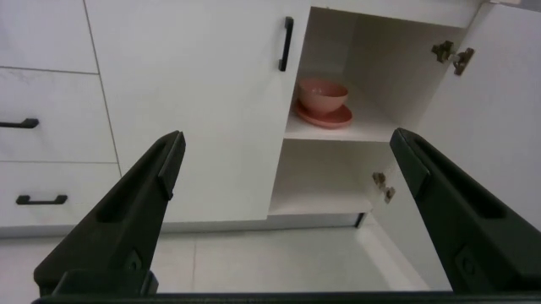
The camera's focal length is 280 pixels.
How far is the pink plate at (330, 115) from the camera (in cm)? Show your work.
Actual size ≈ 14.8 cm
Edge pixels: (297, 114), (351, 117)
Apparent size = √((351 − 297)² + (117 − 114)²) = 54 px
Distance = focal length × actual size ÷ apparent size = 280 × 14.8 ÷ 54 = 76.7 cm
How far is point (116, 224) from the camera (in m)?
0.078
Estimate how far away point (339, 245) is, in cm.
90.7
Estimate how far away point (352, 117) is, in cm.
80.2
